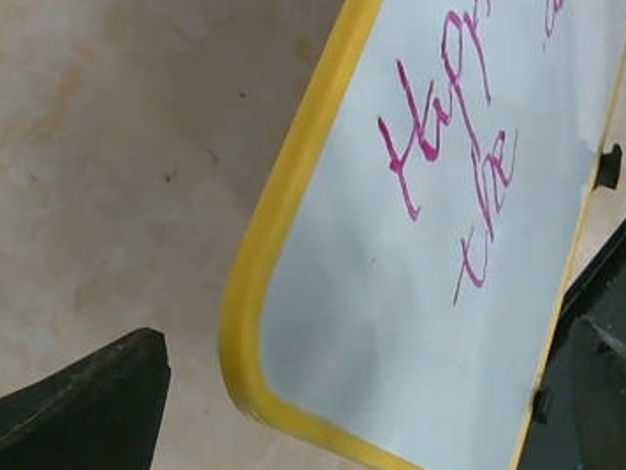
How far does pixel 189,55 lie from the point of view of this shot? Answer: 0.315m.
Pixel 502,0 and pixel 210,85: which is further from the camera? Answer: Pixel 210,85.
If you stretched a string from pixel 141,428 straight to pixel 496,90, how long would it be? Answer: 0.153m.
Tell me the distance between the camera and pixel 255,359. Answer: 0.123m.
For this image, is pixel 593,382 less than 0.06m away from the camera? Return a boolean. Answer: False
How far does pixel 189,55 sit from pixel 255,359? Answer: 0.222m.
